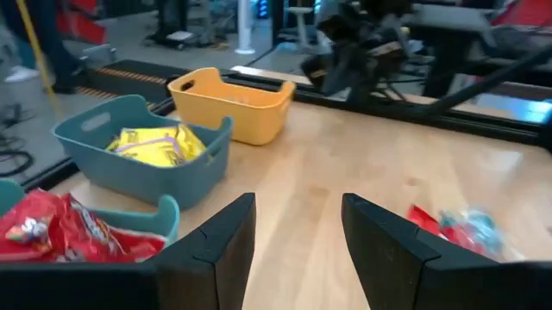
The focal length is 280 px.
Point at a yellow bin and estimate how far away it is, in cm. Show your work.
Position in the image: (210, 99)
Edges: (171, 95), (285, 115)
Apparent size = sqrt((285 - 171)^2 + (115 - 95)^2) = 116 px
Actual size: about 19.6 cm
Distance = focal length * actual size / apparent size = 280 * 19.6 / 116 = 47.3 cm
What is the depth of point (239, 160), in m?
0.46
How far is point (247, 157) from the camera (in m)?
0.47
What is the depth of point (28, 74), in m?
2.77
